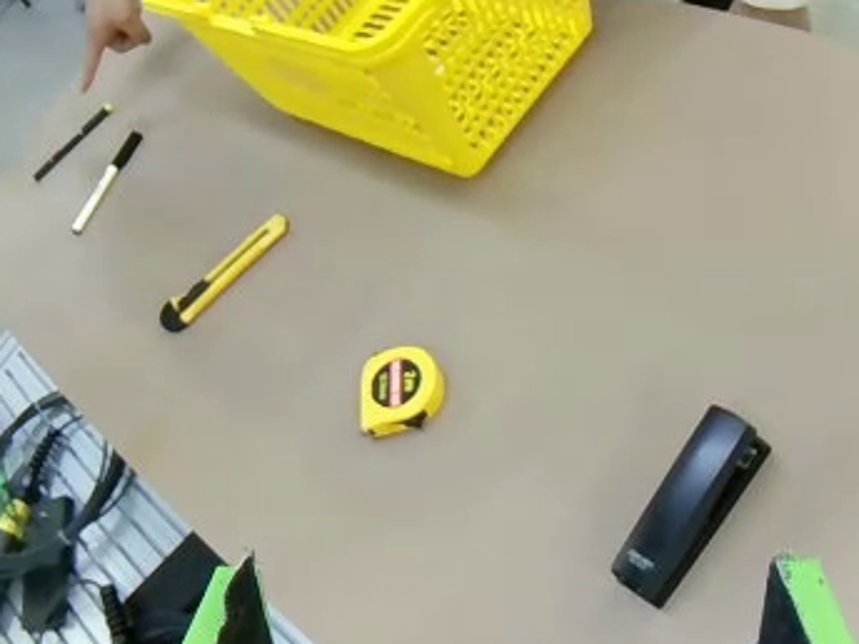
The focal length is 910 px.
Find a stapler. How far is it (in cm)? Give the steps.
Location: (690, 505)
Edges: (629, 590), (745, 422)
Span in the image = √((745 − 629)² + (590 − 422)²) = 204 px
Actual span ≈ 11.5 cm
Distance = focal length × actual span ÷ span in the image = 910 × 11.5 ÷ 204 = 51.3 cm
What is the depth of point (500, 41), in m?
0.668
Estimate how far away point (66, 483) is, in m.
0.927
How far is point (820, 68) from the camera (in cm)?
66.8
